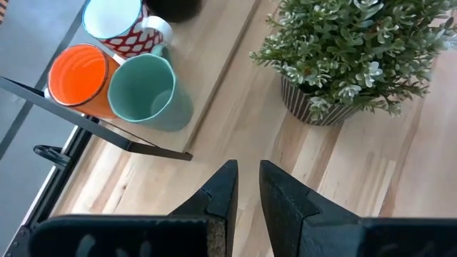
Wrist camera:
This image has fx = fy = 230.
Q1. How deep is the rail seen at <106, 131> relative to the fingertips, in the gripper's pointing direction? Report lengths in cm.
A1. 11.5

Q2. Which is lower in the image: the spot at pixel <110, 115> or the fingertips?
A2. the fingertips

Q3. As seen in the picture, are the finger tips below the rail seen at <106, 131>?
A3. yes

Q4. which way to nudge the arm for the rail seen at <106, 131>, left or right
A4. left

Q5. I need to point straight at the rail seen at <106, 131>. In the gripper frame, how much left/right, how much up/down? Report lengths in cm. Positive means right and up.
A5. (-13.2, -2.3)

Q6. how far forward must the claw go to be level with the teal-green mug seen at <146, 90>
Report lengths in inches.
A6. 9.5

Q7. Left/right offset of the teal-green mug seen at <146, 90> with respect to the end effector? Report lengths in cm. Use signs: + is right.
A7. -13.4

